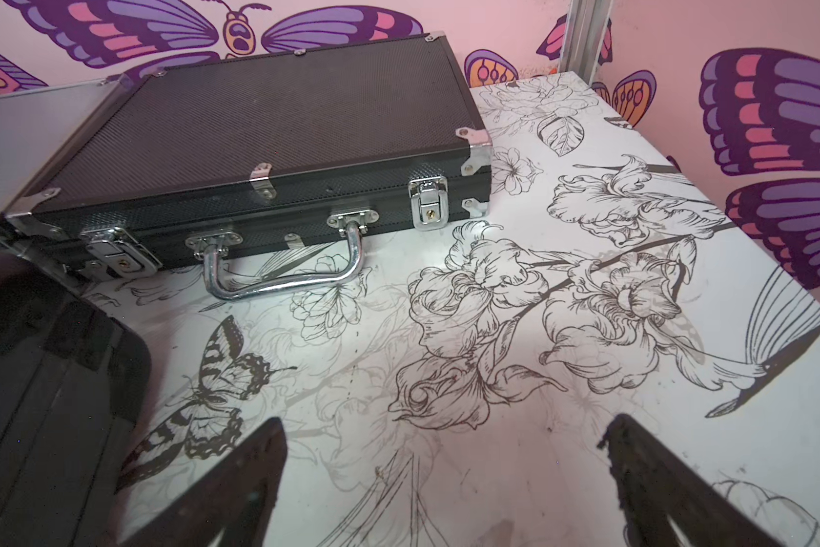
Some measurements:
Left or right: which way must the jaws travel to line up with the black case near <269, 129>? Left
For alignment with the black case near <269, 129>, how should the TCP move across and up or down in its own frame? 0.131 metres to the left, 0.053 metres up
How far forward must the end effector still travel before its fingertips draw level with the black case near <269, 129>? ~0.188 metres
